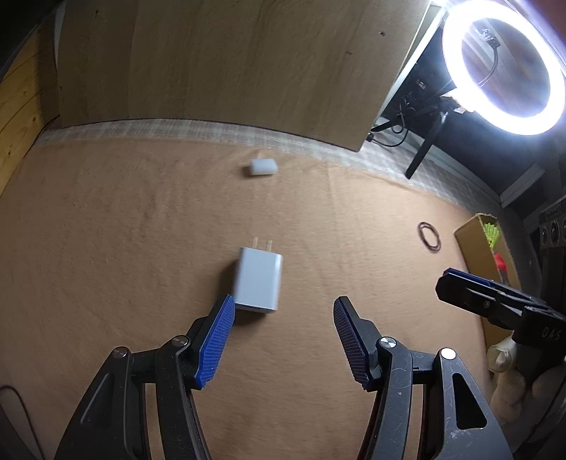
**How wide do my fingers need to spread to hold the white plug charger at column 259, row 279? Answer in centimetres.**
3.4 centimetres, roughly.

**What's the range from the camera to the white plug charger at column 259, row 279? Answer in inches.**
6.4 inches.

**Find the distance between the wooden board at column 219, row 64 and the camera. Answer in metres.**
The wooden board at column 219, row 64 sits about 0.203 metres away.

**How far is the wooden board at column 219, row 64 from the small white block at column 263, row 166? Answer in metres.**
Just about 0.161 metres.

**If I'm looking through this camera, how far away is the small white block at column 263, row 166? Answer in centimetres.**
Its depth is about 23.5 centimetres.

